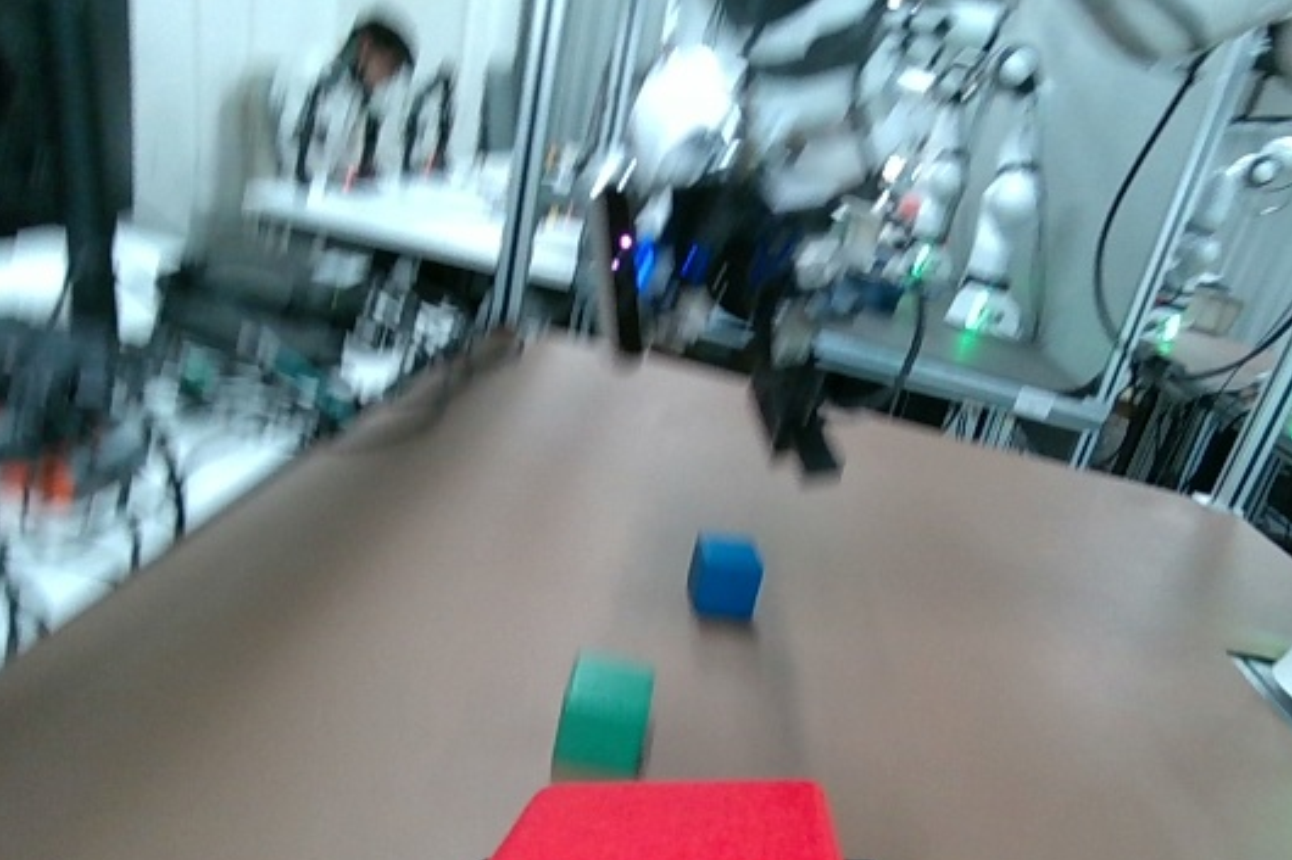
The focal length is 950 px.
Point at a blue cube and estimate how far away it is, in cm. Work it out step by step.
Location: (722, 573)
Edge pixels: (720, 623), (730, 533)
Apparent size = sqrt((730 - 720)^2 + (623 - 533)^2) = 91 px
Physical size: about 7.4 cm
Depth = focal length * physical size / apparent size = 950 * 7.4 / 91 = 77.3 cm
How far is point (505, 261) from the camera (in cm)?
150.7
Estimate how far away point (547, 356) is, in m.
1.396
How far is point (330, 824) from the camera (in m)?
0.475
